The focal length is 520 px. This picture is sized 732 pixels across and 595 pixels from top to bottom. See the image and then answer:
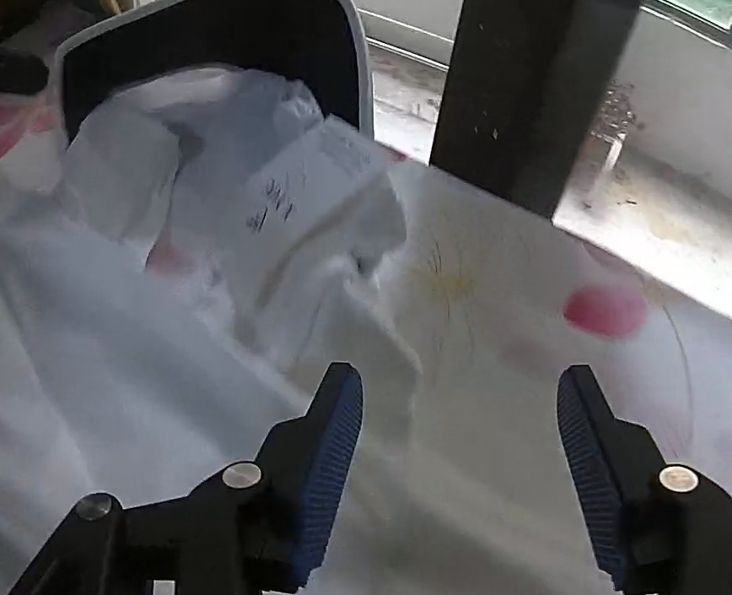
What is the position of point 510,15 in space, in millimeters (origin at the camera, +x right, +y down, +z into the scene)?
(81, -167, 268)

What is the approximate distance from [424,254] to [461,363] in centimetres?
6.5

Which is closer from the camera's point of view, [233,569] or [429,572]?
[233,569]

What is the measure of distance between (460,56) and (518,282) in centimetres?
15.9

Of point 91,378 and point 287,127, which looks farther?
point 287,127

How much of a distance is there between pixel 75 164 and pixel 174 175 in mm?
62

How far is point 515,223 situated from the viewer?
0.914 feet

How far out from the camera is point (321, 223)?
0.673 feet

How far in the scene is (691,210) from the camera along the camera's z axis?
55.66 inches

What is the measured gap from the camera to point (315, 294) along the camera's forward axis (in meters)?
0.200

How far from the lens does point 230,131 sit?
280 mm

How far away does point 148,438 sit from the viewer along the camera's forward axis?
192mm

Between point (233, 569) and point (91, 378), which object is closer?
point (233, 569)

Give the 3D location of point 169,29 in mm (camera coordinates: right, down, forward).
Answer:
(-112, -138, 240)

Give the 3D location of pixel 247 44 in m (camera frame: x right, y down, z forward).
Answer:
(-0.073, -0.142, 0.269)

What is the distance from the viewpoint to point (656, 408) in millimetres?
209

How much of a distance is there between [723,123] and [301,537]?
1749 mm

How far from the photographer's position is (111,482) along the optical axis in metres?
0.181

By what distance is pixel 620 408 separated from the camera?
210 mm

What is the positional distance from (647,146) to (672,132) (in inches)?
4.07

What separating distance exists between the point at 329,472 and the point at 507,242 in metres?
0.201

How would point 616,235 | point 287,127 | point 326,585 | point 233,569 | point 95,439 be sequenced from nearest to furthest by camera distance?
point 233,569
point 326,585
point 95,439
point 287,127
point 616,235

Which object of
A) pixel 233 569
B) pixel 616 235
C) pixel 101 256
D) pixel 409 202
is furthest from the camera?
pixel 616 235
